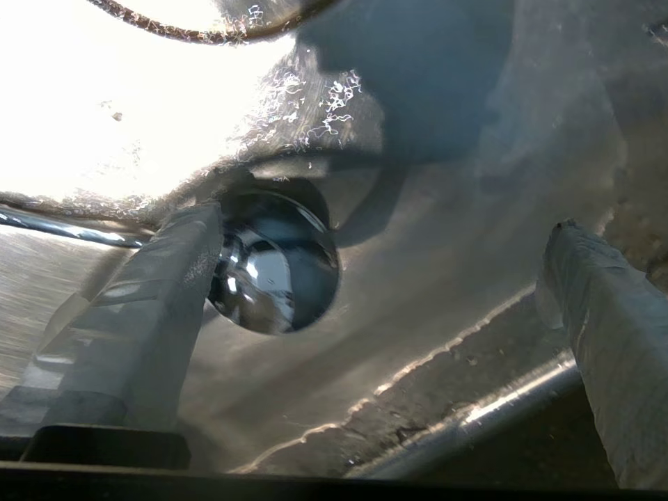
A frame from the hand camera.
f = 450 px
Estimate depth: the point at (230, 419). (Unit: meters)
0.194

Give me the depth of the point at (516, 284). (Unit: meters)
0.182

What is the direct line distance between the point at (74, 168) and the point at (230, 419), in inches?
4.6

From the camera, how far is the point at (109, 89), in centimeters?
13.8

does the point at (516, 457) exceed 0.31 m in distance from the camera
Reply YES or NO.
NO.

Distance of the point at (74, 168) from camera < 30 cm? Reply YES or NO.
YES.

